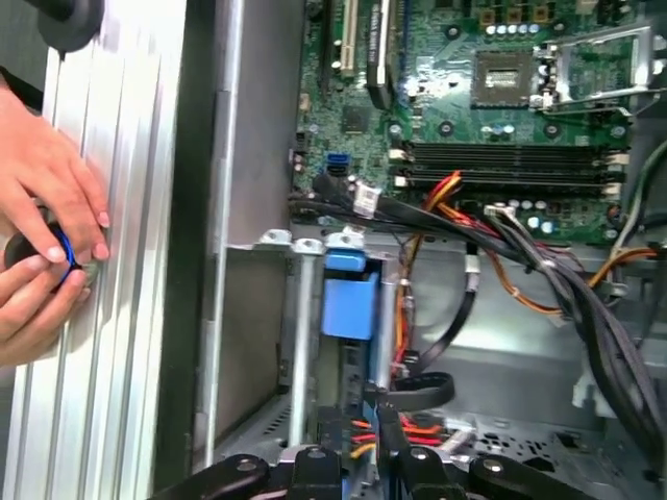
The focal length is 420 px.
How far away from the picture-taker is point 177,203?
0.629 feet

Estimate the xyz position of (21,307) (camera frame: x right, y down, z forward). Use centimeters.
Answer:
(-26.2, 4.5, 34.6)

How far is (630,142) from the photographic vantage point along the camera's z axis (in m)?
0.294

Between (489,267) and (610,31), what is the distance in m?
0.179

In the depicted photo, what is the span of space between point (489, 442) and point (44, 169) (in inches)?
17.27

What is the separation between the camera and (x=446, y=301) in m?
0.331

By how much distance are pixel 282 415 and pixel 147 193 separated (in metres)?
0.249

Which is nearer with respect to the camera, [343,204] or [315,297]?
[315,297]

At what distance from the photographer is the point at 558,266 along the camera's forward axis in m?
0.244

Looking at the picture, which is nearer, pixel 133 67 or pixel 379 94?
pixel 379 94

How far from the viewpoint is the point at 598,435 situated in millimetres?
303

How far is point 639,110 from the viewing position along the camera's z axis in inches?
10.29

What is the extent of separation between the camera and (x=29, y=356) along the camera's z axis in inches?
15.15

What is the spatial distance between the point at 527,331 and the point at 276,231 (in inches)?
8.93

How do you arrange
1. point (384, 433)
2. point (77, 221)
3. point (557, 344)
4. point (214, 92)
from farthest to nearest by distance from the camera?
point (77, 221)
point (557, 344)
point (214, 92)
point (384, 433)

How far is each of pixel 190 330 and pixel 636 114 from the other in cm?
30.2

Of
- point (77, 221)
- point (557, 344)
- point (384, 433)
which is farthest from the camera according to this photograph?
point (77, 221)

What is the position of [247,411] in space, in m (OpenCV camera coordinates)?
(-0.057, 0.107, 0.281)

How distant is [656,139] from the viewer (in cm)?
29.1

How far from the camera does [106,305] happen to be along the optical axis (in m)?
0.407

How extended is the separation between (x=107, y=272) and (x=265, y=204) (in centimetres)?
21.6

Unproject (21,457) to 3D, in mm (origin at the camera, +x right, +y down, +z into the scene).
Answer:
(-324, 213, 427)

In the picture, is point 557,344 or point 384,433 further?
point 557,344
